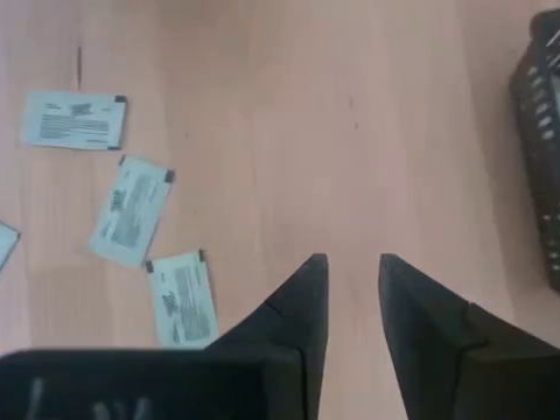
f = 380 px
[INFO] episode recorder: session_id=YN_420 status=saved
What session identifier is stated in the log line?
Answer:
YN_420
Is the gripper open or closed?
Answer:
The gripper is open.
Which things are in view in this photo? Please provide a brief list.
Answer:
Small packets, gripper, dark basket, wooden surface
Now find how far the bin at pixel x=546, y=175 is from the point at x=358, y=155. [cm] Number only.
Answer:
10.0
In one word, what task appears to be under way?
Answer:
Sorting
Say how far the point at x=526, y=344 is from the point at x=144, y=23. [cm] Number only.
Answer:
26.3
I'm trying to tell which is farther from the camera, the point at x=358, y=155 or the bin at pixel x=546, y=175.
Answer:
point at x=358, y=155
Work out how far the point at x=358, y=212 is from the camera's viewpoint. [cm] Number only.
Answer:
22.3
